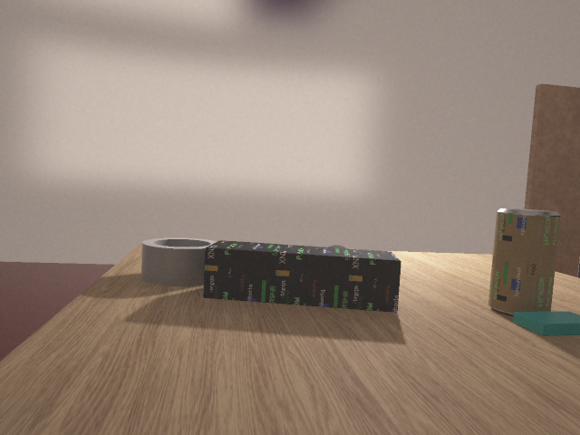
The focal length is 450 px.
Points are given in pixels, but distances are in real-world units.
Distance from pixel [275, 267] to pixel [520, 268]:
274 millimeters
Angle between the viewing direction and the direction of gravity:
86°
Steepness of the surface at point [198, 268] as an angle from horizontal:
90°
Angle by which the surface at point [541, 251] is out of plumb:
0°
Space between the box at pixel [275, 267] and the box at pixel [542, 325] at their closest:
123 millimeters
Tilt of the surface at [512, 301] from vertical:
0°
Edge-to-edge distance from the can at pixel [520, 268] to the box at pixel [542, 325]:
6 millimeters
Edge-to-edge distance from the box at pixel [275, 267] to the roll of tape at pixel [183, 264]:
10 millimeters
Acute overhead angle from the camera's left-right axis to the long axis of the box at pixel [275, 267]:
4°
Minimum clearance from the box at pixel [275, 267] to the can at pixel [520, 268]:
116 millimeters
